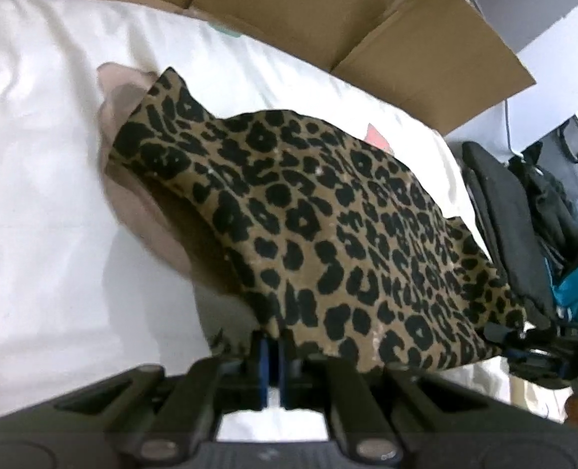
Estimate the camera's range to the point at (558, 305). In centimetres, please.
52.3 cm
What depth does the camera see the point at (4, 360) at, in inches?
4.5 in
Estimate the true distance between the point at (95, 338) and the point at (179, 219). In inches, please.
3.2 in
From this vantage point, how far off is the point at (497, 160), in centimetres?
58.2 cm
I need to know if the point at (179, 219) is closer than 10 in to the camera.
Yes
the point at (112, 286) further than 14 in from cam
No
